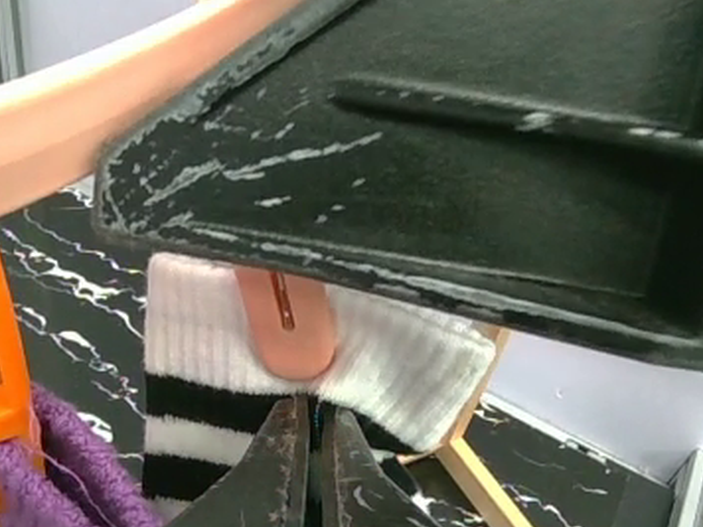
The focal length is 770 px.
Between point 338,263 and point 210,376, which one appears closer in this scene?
point 338,263

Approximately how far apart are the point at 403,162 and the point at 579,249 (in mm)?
24

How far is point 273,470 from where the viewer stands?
0.351 ft

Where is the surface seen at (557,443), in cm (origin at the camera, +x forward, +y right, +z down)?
(60.3, 16.3, 14.3)

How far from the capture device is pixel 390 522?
3.47 inches

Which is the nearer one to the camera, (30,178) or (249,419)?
(30,178)

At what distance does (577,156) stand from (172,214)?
52mm

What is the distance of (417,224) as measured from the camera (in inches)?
3.82

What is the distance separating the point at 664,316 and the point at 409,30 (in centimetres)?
4.6

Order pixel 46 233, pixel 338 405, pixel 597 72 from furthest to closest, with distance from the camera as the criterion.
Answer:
pixel 46 233
pixel 338 405
pixel 597 72

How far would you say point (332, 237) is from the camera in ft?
0.33

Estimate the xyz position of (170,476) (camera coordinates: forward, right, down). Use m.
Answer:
(0.151, -0.036, 0.043)

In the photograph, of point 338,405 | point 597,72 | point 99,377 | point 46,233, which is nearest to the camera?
point 597,72

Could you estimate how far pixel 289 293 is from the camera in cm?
13.5

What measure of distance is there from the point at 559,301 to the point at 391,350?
0.165 ft

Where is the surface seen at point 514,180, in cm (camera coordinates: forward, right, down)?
(9.5, 2.0, -1.0)

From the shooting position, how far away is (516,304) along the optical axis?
0.09 meters

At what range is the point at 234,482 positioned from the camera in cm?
9.9

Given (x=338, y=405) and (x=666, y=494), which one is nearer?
(x=338, y=405)

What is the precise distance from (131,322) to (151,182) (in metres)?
0.54

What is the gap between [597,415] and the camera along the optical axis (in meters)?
0.65

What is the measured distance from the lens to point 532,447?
0.59 metres

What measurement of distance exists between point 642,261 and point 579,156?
15mm
